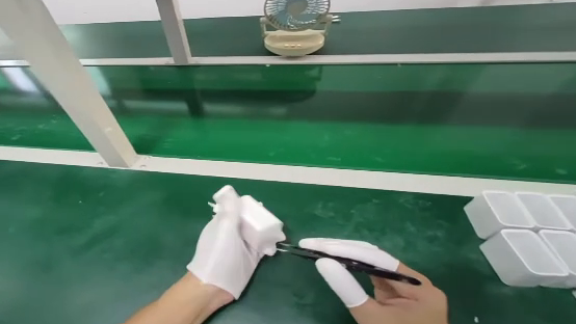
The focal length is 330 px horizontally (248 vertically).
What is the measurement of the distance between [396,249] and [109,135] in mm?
439

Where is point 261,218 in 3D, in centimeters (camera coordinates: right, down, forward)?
(-3.1, 8.2, 39.0)

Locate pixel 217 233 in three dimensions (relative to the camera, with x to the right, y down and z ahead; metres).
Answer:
(-0.077, 0.104, 0.372)

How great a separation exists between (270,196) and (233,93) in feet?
1.868

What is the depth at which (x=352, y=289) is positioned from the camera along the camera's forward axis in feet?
1.079

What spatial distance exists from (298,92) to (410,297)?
79.0 cm

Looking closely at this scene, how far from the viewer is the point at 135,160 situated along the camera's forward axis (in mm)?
545

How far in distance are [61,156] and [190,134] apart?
252mm

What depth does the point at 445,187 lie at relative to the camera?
58.3cm

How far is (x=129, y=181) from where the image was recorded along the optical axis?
0.529m

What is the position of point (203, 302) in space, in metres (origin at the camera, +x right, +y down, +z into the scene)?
(-0.086, 0.184, 0.350)

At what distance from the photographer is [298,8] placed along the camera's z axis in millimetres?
742

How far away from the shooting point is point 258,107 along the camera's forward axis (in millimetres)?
1012

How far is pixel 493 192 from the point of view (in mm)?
502

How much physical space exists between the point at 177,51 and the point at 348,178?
0.572m

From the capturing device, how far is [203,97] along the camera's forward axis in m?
0.945

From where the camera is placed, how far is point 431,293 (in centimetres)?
32.3
